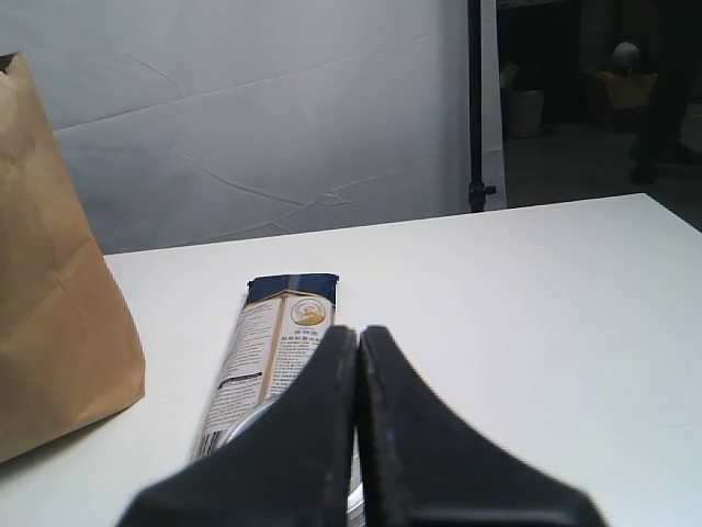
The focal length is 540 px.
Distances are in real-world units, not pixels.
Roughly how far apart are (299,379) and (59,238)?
33.5 centimetres

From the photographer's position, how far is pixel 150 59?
89.5 centimetres

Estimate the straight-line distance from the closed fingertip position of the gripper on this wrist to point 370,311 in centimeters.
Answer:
42.2

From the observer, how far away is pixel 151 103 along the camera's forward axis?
0.926 metres

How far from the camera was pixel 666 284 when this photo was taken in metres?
0.525

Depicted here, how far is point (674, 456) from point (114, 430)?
398 millimetres

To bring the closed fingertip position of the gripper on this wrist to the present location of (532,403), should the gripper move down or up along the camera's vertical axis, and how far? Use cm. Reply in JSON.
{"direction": "down", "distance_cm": 8.7}

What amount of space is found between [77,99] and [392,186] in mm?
560

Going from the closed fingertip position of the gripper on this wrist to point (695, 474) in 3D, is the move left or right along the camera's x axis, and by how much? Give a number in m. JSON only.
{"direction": "right", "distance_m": 0.211}

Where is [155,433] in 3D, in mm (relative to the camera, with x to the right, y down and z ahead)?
(-149, 148, 418)

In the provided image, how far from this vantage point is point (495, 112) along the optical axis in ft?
3.114

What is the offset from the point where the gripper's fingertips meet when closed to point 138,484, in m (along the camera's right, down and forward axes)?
(-0.146, 0.134, 0.254)

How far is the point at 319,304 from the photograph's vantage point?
52.5 cm

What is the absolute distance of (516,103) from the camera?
3025mm

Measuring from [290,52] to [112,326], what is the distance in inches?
23.82

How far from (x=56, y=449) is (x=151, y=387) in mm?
83

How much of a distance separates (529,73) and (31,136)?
313.5 centimetres

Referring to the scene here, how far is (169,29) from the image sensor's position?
2.870ft

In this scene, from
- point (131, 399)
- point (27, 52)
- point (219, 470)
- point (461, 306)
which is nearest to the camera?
point (219, 470)

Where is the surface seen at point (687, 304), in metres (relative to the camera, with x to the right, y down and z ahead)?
(0.304, 0.058, 0.492)

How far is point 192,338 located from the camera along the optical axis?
53.1cm

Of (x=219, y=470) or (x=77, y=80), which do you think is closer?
(x=219, y=470)

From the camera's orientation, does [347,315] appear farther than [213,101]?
No

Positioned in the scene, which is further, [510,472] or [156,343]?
[156,343]

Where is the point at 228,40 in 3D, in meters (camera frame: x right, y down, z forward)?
(-0.196, -0.325, 0.883)

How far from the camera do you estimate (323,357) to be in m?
0.099

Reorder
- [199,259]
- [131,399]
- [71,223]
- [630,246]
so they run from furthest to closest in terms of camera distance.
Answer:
[199,259] > [630,246] > [131,399] > [71,223]
